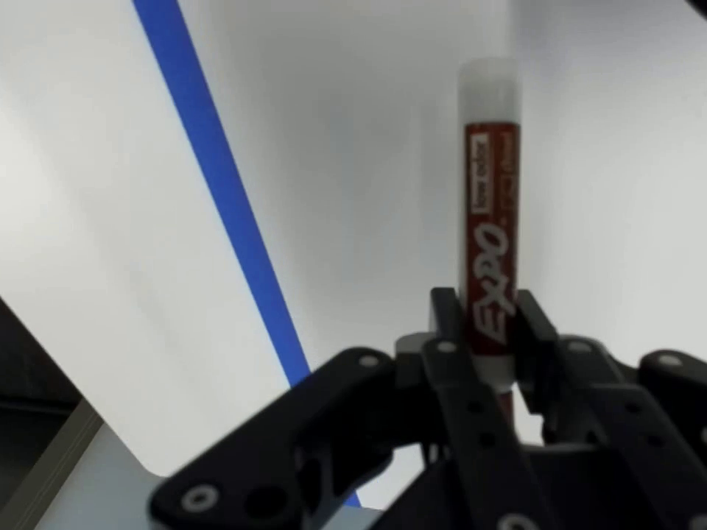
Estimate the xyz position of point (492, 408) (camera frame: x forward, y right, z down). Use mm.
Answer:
(96, 25, 26)

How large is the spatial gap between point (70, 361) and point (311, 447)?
1.531ft

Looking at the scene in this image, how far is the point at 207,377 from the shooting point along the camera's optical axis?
456 millimetres

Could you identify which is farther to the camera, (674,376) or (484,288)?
(484,288)

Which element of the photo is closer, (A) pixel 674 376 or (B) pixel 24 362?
(A) pixel 674 376

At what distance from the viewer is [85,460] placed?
0.946m

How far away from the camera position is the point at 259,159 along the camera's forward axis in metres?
0.299

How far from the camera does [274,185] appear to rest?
30.8 centimetres

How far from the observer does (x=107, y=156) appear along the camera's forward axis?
0.328 m

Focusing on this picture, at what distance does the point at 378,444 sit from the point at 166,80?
0.766ft

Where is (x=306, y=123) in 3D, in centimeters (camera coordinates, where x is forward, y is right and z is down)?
(27.5, -2.3, -7.2)

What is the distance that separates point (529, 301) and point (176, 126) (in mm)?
225

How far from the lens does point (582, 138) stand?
9.45 inches

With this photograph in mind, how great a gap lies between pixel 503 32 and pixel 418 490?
0.195 metres

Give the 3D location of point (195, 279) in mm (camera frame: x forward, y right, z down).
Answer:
(381, -109, 10)

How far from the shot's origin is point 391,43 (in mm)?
236

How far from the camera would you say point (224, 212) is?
0.332m

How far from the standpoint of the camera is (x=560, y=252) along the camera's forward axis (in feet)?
0.934

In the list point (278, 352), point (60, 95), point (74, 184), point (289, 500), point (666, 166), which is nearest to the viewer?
point (289, 500)

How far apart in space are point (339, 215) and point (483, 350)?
173 millimetres

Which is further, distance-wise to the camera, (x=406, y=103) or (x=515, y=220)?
(x=406, y=103)

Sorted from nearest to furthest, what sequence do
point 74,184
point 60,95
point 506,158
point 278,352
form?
1. point 506,158
2. point 60,95
3. point 74,184
4. point 278,352

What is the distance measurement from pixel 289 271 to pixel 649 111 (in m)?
0.221
